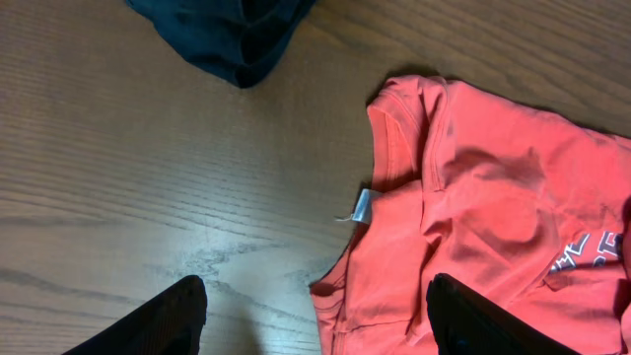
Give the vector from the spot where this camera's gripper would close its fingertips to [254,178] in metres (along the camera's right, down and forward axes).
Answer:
(-0.054, -0.033, 0.185)

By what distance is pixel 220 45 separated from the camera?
210mm

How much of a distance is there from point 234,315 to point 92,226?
0.14 m

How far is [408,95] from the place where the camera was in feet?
0.93

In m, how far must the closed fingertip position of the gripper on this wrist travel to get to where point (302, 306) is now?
0.23

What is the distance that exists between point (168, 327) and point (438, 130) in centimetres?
26.2

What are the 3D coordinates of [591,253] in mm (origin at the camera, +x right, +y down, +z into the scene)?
(312, 87, 362)

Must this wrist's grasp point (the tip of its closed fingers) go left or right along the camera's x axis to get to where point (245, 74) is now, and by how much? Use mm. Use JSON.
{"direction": "left", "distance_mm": 53}

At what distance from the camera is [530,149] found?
320 millimetres

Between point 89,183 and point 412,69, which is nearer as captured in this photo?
point 89,183

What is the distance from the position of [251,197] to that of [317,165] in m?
0.07

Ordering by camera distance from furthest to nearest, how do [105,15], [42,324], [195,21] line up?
[42,324]
[105,15]
[195,21]

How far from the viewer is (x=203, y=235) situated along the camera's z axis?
11.00 inches

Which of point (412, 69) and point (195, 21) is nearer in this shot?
point (195, 21)

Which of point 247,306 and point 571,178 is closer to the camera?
point 247,306

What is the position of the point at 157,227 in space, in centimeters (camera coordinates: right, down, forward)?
(-13.6, 4.2, 27.1)

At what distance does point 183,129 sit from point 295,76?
0.10 meters

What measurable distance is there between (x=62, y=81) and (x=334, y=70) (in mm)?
213

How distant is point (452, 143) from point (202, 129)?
221 millimetres

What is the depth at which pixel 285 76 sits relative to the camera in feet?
0.89

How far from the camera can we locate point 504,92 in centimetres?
31.3

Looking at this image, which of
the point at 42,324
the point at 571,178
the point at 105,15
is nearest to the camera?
the point at 105,15

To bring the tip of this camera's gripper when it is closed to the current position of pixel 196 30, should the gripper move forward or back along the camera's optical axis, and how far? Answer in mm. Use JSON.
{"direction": "forward", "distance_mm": 114}

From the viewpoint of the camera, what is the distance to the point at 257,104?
27.1cm

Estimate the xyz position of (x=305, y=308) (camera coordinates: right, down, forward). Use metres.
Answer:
(-0.012, 0.125, 0.308)

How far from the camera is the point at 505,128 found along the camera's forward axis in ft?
1.02

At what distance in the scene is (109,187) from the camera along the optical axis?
0.849ft
